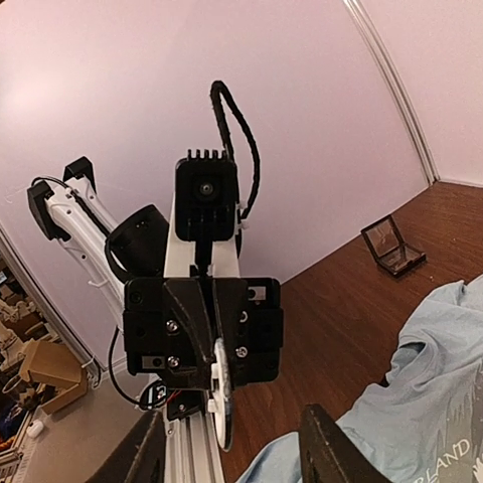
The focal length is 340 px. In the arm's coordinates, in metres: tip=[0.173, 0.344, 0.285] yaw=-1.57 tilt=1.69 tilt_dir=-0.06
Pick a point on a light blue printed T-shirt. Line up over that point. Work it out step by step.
Light blue printed T-shirt: at (467, 382)
Spot straight below the gripper: below the picture
Offset right in the picture ≈ 0.152 m
Offset up in the picture ≈ 0.165 m
Picture right, in the arm's axes = (cos(yaw), sin(yaw)) = (cos(-1.57), sin(-1.57)) = (0.001, -1.000)
Picture up, in the arm's axes = (-sin(yaw), cos(yaw)) = (1.000, 0.001)
Move = offset right × picture right + offset up × picture up = 0.152 × (0.001, -1.000) + 0.165 × (1.000, 0.001) = (0.165, -0.152) m
New position = tip + move = (0.173, 0.344) + (0.165, -0.152) = (0.338, 0.192) m
Length of the move = √(0.165² + (-0.152)²) = 0.224 m
Already lined up (within 0.02 m)? 0.224 ≥ 0.02, so no
